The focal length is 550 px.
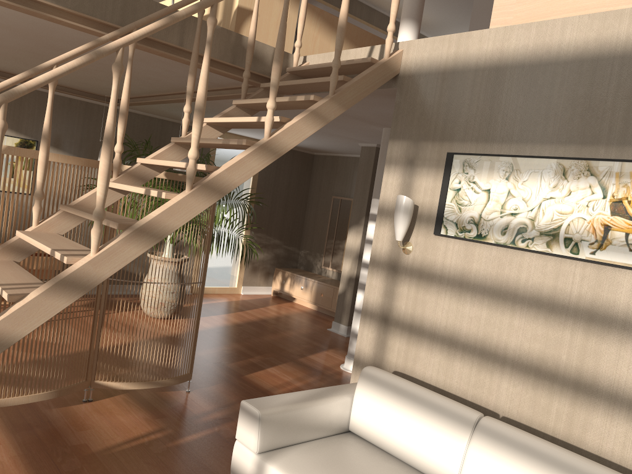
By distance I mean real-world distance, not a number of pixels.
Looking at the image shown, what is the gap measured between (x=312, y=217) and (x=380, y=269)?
18.3 feet

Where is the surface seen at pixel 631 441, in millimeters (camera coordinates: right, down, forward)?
(1389, 900, 2411)

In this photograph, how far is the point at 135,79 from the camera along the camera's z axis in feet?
17.0

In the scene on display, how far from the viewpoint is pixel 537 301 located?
2768 mm

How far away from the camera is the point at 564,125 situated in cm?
273

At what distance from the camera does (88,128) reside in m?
6.69

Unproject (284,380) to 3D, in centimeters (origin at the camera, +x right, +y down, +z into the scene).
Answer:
(-28, 126, 481)

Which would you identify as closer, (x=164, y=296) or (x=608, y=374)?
(x=608, y=374)

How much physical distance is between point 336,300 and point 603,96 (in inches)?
215

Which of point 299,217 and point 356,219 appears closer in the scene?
point 356,219

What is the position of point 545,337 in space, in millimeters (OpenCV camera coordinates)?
(1142, 500, 2722)

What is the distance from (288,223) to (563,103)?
6.49 meters

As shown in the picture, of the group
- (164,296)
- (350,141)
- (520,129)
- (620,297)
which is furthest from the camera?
(350,141)

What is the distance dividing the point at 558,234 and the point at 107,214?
2321 millimetres

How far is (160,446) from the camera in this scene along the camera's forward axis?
3291 millimetres

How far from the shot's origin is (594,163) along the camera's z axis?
260cm

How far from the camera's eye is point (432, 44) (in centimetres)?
336

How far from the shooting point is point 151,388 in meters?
4.18

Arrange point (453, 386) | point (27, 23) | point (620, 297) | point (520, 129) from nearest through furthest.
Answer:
point (620, 297) → point (520, 129) → point (453, 386) → point (27, 23)

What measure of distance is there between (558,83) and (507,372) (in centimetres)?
151

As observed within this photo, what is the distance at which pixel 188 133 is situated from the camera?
12.0 ft

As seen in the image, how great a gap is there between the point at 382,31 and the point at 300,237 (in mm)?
3936

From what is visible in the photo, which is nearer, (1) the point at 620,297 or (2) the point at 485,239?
(1) the point at 620,297
